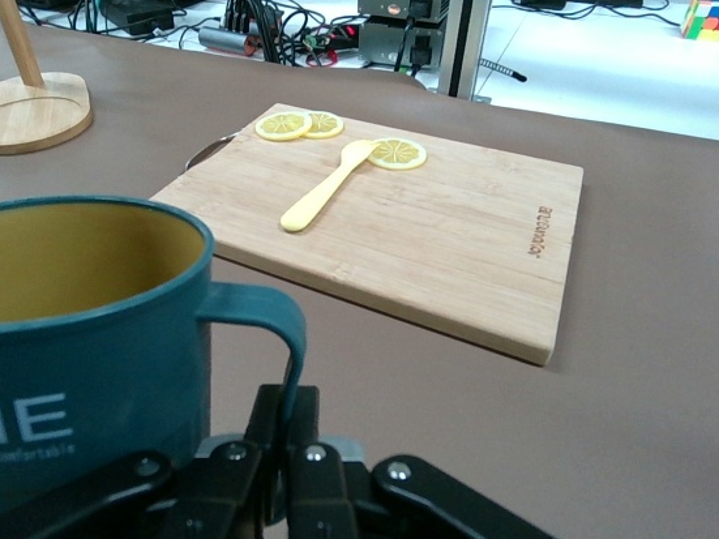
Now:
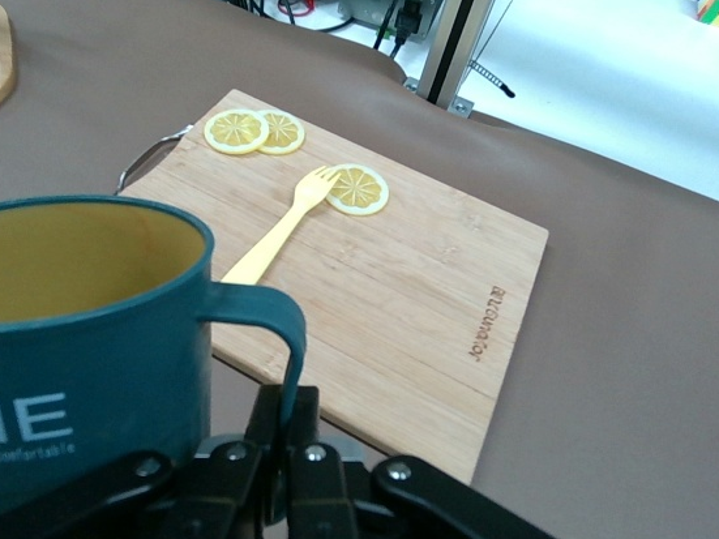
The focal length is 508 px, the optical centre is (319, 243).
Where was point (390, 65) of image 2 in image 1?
[411, 80]
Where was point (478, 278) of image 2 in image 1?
[523, 202]
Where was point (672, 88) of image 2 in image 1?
[675, 80]
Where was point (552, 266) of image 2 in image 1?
[594, 198]
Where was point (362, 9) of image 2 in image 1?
[379, 53]
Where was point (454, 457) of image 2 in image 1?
[533, 327]
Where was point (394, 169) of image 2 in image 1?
[428, 139]
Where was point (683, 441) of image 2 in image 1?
out of view
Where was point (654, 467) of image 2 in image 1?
out of view
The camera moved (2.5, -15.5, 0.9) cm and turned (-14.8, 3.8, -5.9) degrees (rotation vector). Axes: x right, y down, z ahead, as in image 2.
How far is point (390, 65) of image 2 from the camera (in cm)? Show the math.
Same point in image 1: (411, 80)
Lens distortion: small
Corrected for the turn = (411, 80) rotated by (14.8, -3.8, 5.9) degrees = (411, -68)
Parallax in y = -68 - 65 = -133 px
Pixels from centre = -68 - 243 = -311 px
Depth = (focal length · move down - pixels from centre · move ahead) / parallax = (508 · (-15.5) - (-311) · 0.9) / (-133) = (-7874 - (-279.9)) / (-133) = -7594.1 / (-133) = 57.1 cm
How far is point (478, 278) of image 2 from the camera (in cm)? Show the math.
Same point in image 1: (523, 202)
Lens distortion: small
Corrected for the turn = (523, 202) rotated by (14.8, -3.8, 5.9) degrees = (504, 88)
Parallax in y = 88 - 278 = -190 px
Pixels from centre = 88 - 243 = -155 px
Depth = (focal length · move down - pixels from centre · move ahead) / parallax = (508 · (-15.5) - (-155) · 0.9) / (-190) = (-7874 - (-139.5)) / (-190) = -7734.5 / (-190) = 40.7 cm
